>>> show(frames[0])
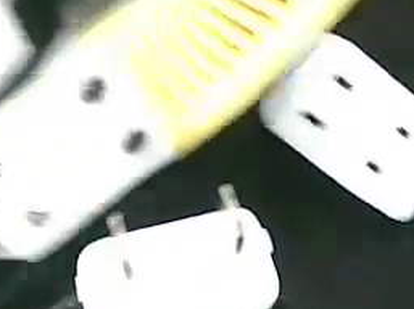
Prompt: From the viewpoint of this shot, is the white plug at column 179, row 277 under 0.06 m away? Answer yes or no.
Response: No.

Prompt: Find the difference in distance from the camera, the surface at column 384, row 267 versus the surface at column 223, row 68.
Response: 0.106 m.

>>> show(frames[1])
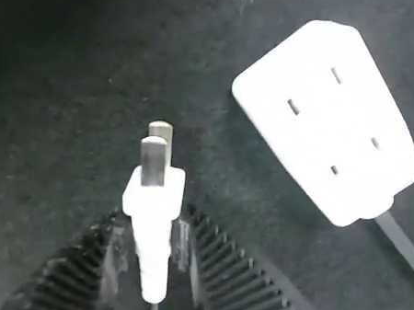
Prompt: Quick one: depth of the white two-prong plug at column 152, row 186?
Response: 0.110 m.

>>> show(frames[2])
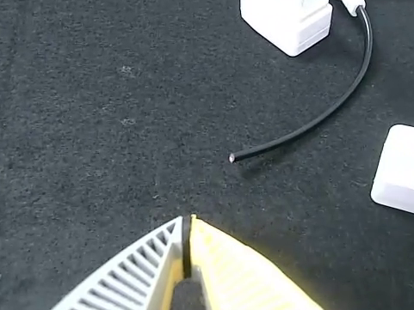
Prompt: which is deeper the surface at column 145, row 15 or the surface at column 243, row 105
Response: The surface at column 145, row 15.

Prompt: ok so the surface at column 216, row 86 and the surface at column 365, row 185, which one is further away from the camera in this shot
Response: The surface at column 216, row 86.

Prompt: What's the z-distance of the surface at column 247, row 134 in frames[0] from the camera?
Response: 0.205 m.

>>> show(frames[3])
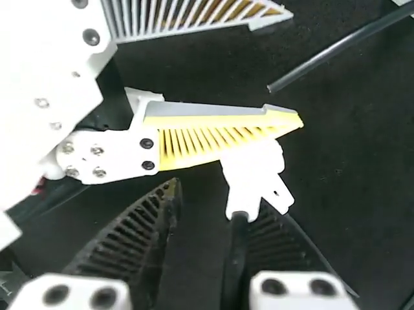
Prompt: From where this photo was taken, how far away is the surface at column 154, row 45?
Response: 0.195 m.

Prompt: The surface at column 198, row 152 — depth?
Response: 0.121 m.

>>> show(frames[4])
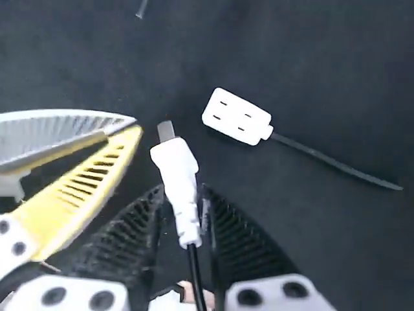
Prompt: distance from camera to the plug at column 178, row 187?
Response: 0.131 m.

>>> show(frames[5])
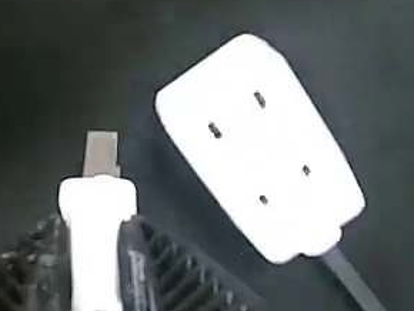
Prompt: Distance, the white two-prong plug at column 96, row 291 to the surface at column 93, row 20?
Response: 0.063 m.

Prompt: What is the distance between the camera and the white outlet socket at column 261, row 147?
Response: 0.147 m.

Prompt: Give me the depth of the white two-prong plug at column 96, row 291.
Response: 0.123 m.

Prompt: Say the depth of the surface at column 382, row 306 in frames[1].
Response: 0.145 m.

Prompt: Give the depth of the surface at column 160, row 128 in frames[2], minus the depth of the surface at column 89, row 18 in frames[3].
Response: 0.105 m.

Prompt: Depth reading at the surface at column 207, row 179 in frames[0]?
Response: 0.208 m.

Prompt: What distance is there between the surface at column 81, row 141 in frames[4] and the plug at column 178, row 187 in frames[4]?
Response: 0.047 m.

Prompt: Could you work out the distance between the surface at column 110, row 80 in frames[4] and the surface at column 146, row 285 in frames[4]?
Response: 0.187 m.

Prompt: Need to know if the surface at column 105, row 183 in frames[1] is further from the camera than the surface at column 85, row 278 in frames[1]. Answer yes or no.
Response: Yes.

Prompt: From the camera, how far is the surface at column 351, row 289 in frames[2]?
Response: 0.140 m.

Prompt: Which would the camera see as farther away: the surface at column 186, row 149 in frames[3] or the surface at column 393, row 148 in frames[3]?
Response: The surface at column 393, row 148 in frames[3].

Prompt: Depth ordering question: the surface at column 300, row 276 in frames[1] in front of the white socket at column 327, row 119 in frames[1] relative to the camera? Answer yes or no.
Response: No.

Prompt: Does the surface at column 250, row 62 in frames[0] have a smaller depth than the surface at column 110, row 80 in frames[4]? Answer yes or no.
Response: Yes.

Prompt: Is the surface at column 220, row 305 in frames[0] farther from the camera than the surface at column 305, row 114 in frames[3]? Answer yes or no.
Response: No.

